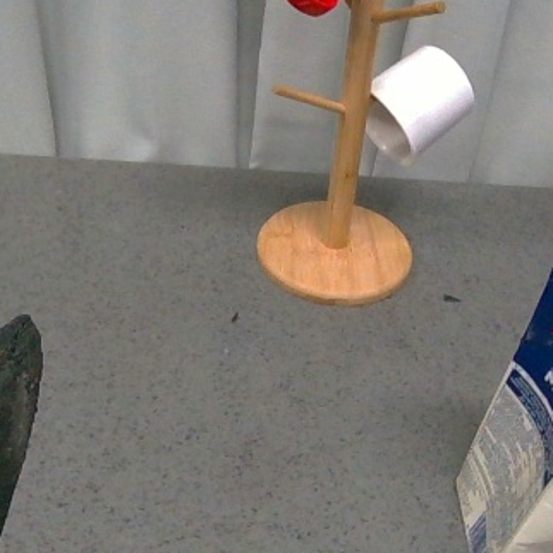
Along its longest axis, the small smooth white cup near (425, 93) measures 3.4 inches.
